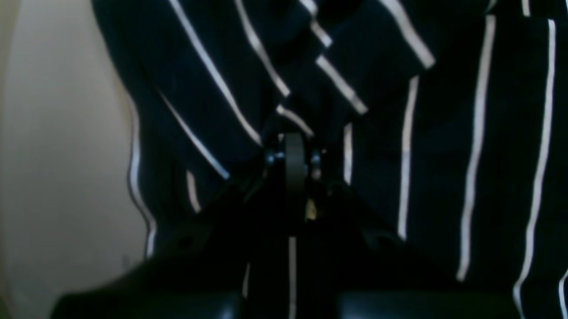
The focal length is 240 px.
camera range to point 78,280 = 16.6 centimetres.
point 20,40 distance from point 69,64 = 3.5 centimetres.
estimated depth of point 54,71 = 13.3 centimetres.
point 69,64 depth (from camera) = 13.0 centimetres.
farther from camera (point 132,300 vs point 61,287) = Point 61,287.
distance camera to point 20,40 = 13.2 centimetres.
